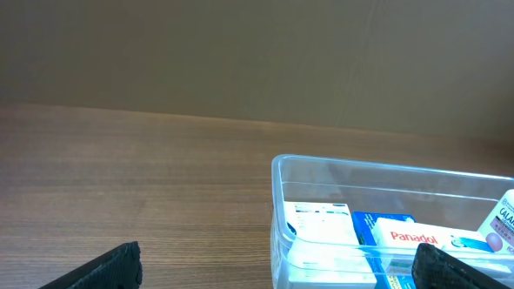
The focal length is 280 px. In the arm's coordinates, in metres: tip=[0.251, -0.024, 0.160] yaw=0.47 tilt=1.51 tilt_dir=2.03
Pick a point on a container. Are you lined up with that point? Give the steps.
Container: pixel (449, 198)
Where the gripper would land if lowered straight down: below the picture
Offset right in the picture: about 0.232 m
Offset up in the picture: about 0.213 m
Picture right, in the arm's axes = (cos(yaw), sin(yaw)) = (cos(0.47), sin(0.47)) = (0.892, 0.453)
Picture up, in the arm's axes = (-sin(yaw), cos(yaw)) = (-0.453, 0.892)
Move = offset right * picture right + offset up * picture up = 0.232 * (0.892, 0.453) + 0.213 * (-0.453, 0.892) = (0.110, 0.295) m
New position = tip + move = (0.251, -0.024) + (0.110, 0.295) = (0.361, 0.271) m
Length of the move = sqrt(0.110^2 + 0.295^2) = 0.315 m
Lined up (within 0.02 m)? 0.315 >= 0.02, so no
